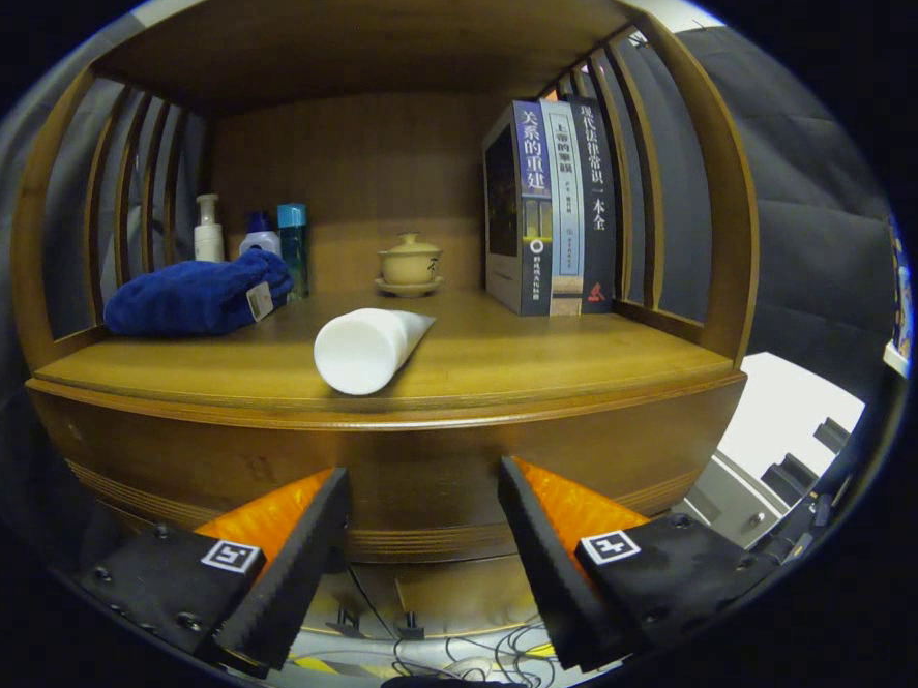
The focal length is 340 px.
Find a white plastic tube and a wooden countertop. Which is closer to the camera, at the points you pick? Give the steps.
White plastic tube: pixel (368, 348), depth: about 14.0 cm
Wooden countertop: pixel (575, 359), depth: about 18.9 cm
Depths: 14.0 < 18.9
Closer to the camera: white plastic tube
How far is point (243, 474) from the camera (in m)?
0.143
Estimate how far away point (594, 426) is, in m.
0.142
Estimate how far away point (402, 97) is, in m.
0.406
